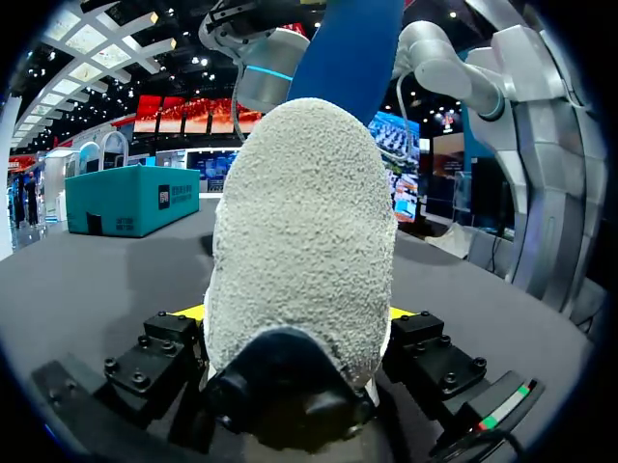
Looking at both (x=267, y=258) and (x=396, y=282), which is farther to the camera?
(x=396, y=282)

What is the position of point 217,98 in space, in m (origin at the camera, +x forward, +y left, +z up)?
(4.789, 2.472, 3.896)

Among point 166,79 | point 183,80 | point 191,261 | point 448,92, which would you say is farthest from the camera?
point 183,80

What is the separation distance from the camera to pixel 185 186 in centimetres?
51.7

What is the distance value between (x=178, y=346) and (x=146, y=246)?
30.4cm

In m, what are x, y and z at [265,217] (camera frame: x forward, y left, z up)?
(0.064, 0.011, 0.004)

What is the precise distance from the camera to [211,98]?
4.727 m

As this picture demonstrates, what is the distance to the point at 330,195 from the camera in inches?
2.57

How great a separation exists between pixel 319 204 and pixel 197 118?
253.71 inches

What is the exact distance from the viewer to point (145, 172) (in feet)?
0.984

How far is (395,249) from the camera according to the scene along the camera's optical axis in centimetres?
35.1

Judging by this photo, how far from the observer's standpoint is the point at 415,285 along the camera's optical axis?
21.3cm

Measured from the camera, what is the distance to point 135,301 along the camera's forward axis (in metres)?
0.135

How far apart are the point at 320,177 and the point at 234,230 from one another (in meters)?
0.033

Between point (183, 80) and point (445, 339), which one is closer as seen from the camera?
point (445, 339)

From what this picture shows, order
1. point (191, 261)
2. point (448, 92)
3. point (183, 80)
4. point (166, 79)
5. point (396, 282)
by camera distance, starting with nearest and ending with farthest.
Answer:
point (396, 282), point (191, 261), point (448, 92), point (166, 79), point (183, 80)

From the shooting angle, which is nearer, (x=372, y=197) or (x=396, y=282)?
(x=372, y=197)

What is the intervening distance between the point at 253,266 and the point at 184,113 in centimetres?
658.2

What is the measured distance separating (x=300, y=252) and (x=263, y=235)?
0.013 m

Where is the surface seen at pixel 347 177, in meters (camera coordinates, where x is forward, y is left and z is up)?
(0.067, -0.016, 0.018)

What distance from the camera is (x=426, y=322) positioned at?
70 mm

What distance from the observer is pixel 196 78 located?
4.223 m

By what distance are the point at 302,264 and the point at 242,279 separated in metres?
0.019
